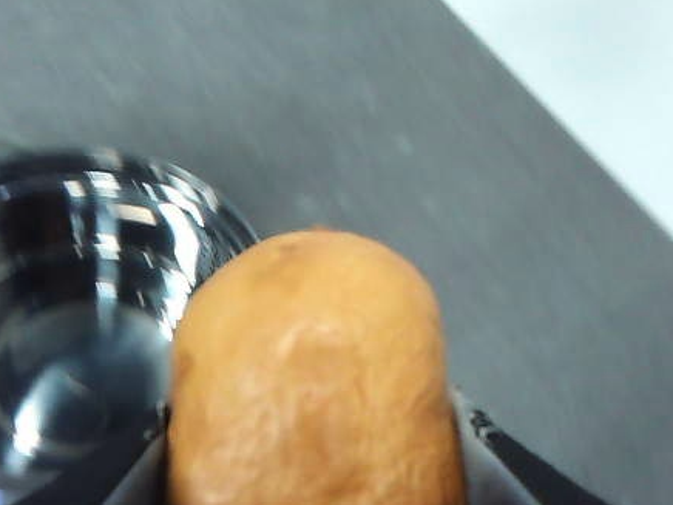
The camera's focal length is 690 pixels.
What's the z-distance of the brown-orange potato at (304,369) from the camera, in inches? 4.0 in
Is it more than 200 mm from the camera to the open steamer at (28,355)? yep
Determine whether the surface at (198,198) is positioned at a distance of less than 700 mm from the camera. yep
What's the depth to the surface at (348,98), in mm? 768 mm
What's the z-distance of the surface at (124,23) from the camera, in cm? 74.5 cm
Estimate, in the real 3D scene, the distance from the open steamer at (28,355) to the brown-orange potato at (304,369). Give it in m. 0.459 m
